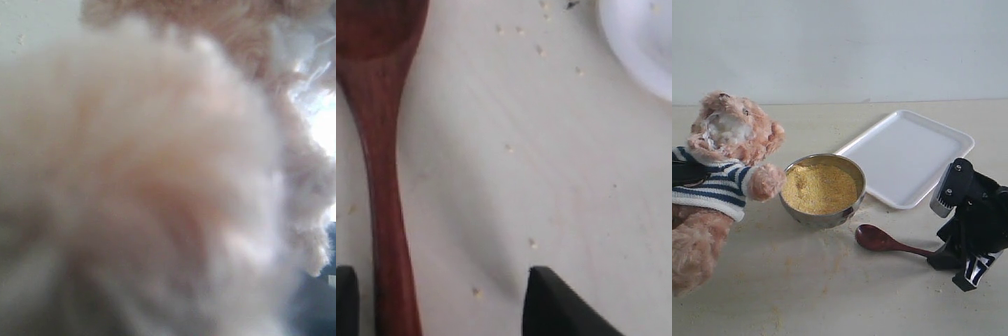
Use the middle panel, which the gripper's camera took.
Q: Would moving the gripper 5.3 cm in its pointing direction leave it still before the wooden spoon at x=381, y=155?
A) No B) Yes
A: A
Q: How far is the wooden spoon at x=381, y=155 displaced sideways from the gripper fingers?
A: left: 0.7 in
